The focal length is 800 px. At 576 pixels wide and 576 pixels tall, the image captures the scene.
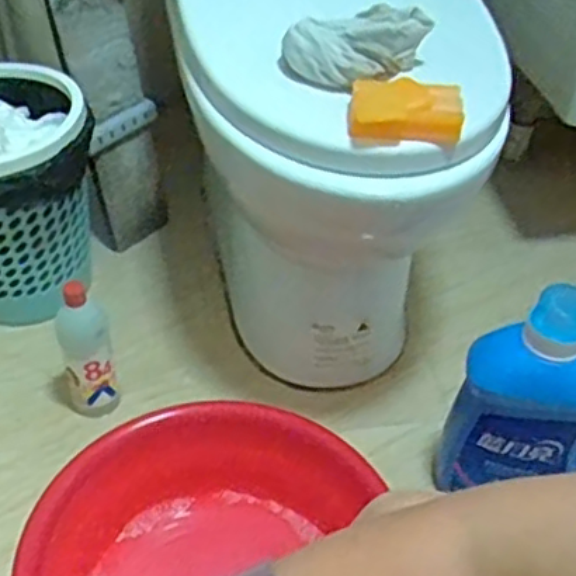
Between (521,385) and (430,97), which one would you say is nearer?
(430,97)

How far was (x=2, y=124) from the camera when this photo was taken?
1.03m

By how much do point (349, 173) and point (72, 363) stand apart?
1.401 ft

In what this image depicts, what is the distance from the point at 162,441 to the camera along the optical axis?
2.809 feet

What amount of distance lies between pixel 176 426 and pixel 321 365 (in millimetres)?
248

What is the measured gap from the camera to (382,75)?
0.77m

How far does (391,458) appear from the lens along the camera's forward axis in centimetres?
94.5

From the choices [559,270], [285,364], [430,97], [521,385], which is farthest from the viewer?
[559,270]

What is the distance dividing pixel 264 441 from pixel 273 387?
0.687ft

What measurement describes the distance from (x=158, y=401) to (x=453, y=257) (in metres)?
0.49

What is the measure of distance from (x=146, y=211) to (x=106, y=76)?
8.79 inches

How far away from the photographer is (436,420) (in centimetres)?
104.1

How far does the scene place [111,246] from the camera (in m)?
1.23

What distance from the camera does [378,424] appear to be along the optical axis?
1022mm

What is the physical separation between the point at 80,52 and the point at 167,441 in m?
0.54

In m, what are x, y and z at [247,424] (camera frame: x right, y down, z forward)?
(-0.043, 0.146, 0.853)

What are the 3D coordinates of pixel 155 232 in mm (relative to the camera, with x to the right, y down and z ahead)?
(-209, -87, 1261)

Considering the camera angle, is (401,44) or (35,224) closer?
(401,44)

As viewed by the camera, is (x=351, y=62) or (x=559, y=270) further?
(x=559, y=270)

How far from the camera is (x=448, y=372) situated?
3.577 feet

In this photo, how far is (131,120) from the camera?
3.766 ft

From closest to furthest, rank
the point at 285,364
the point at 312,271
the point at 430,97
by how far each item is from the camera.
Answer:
the point at 430,97, the point at 312,271, the point at 285,364

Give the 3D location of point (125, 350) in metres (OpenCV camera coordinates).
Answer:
(-0.221, 0.085, 1.085)
